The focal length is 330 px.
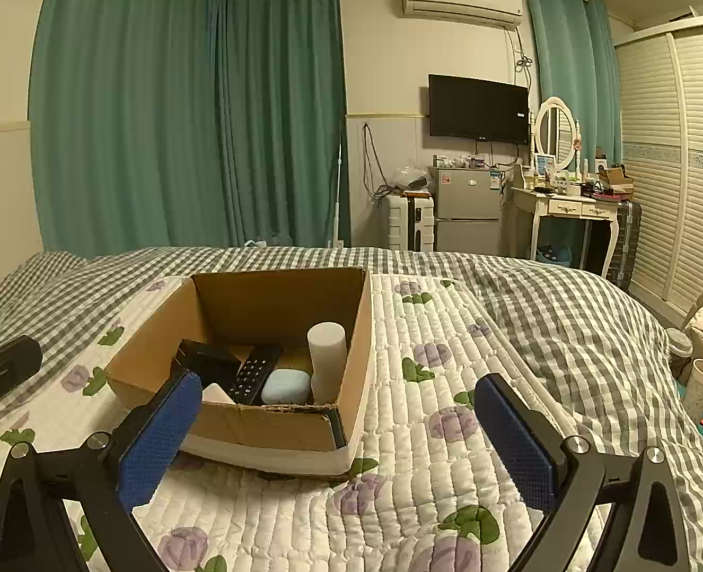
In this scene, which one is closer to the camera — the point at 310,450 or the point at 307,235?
the point at 310,450

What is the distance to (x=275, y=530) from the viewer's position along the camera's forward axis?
0.198m

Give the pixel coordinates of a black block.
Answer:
(208, 358)

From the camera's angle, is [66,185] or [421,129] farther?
[421,129]

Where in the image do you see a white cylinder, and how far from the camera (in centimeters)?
(325, 361), 27.3 centimeters

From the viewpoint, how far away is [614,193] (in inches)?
63.34

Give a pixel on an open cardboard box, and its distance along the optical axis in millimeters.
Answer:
[277, 427], 204 millimeters

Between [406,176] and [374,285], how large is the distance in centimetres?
142.6

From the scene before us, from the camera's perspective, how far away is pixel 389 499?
0.200 metres

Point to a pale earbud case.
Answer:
[284, 387]

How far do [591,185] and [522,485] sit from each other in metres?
2.425

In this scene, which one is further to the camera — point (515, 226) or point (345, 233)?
point (345, 233)

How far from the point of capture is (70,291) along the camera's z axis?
0.390 m

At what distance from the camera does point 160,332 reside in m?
0.309

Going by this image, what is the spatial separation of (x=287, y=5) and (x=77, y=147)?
1849 millimetres

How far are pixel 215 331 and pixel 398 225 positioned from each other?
1544 millimetres

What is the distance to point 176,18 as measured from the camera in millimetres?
1230

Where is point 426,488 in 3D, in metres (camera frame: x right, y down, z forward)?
(0.054, 0.143, 0.195)

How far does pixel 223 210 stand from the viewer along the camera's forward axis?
88.71 inches

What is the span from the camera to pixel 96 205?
101.0cm

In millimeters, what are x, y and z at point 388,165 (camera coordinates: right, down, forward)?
(254, -811, 2105)

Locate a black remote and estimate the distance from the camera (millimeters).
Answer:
[254, 371], 345 millimeters
